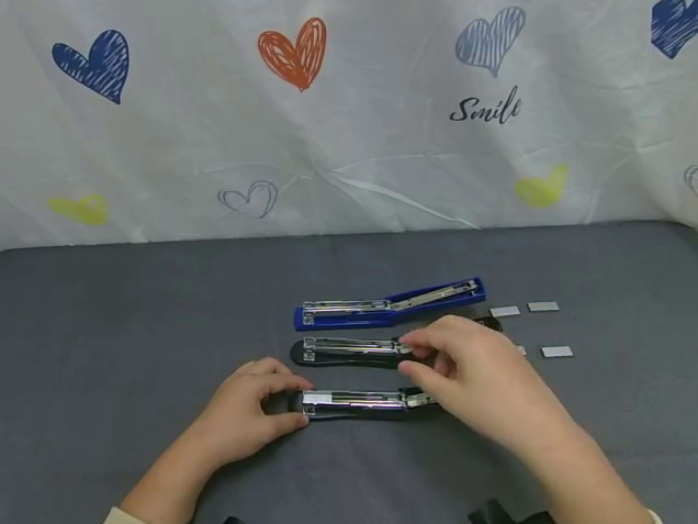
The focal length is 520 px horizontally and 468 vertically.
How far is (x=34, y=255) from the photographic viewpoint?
2.375ft

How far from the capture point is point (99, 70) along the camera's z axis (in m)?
0.469

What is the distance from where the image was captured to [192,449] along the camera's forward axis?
47.4 centimetres

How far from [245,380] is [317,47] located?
1.241 ft

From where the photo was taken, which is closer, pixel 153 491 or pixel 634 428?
pixel 153 491

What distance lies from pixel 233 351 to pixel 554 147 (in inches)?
18.71

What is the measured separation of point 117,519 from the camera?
0.434 m

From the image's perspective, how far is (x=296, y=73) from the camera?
20.19 inches

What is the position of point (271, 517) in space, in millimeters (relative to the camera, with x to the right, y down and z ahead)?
(-73, 259, 497)

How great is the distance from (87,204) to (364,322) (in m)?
0.394

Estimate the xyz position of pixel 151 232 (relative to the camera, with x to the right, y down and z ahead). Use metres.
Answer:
(-0.284, -0.046, 0.716)

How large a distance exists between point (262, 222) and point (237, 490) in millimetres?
369

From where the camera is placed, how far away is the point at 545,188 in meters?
0.698

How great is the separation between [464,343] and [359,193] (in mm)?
303

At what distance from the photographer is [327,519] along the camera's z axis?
1.644 ft

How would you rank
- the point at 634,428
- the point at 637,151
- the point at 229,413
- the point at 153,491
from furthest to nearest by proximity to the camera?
the point at 637,151 > the point at 634,428 > the point at 229,413 > the point at 153,491

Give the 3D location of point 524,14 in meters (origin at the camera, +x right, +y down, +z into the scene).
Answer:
(0.171, -0.269, 0.510)

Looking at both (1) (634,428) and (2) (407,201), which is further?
(2) (407,201)

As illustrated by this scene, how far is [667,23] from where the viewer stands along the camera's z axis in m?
0.539

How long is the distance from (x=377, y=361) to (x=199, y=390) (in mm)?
205

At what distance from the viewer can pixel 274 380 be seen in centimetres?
54.5

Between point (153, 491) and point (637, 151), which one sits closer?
point (153, 491)

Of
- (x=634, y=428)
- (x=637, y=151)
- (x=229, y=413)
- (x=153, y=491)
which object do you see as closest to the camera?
(x=153, y=491)
